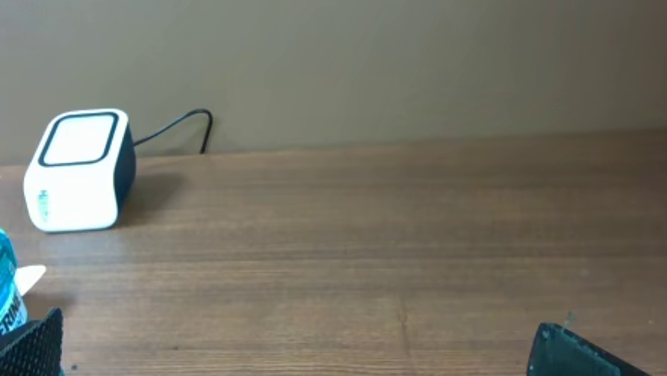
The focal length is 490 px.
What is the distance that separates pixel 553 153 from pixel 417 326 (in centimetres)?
34.4

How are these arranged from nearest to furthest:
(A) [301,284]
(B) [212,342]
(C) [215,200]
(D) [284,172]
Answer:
(B) [212,342] → (A) [301,284] → (C) [215,200] → (D) [284,172]

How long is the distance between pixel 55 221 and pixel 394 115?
1.329 ft

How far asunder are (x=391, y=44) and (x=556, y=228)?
273 millimetres

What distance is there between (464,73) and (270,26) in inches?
9.42

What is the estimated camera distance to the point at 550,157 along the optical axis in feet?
1.917

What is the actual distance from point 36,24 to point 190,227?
321 mm

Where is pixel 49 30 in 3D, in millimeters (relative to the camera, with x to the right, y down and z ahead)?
(-338, -187, 547)

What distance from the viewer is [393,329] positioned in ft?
1.154

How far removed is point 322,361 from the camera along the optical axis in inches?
12.90

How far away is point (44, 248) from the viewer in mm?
446

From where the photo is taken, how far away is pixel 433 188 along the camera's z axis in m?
0.530

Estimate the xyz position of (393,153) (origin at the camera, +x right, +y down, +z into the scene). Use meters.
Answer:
(0.072, -0.043, 0.610)

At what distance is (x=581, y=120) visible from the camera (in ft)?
2.098

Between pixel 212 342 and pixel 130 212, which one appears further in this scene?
pixel 130 212

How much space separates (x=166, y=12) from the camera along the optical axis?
0.546m

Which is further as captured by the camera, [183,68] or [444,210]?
[183,68]

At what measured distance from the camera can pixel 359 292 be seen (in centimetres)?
38.6

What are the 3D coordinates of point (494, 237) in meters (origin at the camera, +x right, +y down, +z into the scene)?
(0.140, 0.043, 0.446)

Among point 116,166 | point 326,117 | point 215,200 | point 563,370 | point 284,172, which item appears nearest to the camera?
point 563,370

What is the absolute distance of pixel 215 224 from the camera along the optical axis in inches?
18.76

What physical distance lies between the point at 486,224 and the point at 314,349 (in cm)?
21.4

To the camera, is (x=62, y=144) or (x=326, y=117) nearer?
(x=62, y=144)
